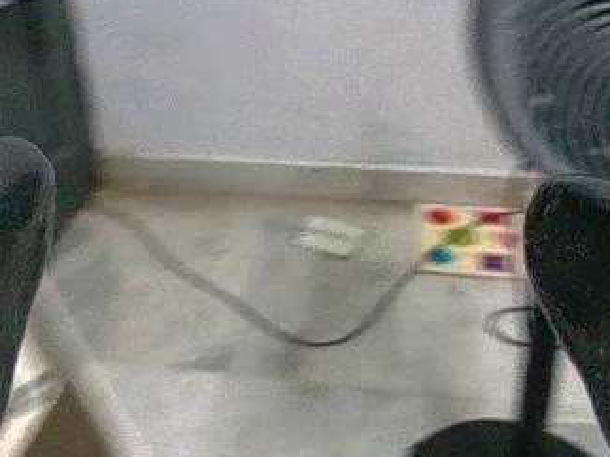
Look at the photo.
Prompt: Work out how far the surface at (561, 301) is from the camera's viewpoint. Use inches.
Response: 4.0 in

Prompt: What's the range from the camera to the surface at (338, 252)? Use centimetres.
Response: 135.7 cm

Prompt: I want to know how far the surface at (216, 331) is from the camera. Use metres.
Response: 1.211 m

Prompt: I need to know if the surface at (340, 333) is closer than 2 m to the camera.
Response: yes

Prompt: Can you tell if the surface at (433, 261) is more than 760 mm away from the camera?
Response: yes

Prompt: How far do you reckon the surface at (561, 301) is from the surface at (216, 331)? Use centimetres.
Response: 113.3 cm

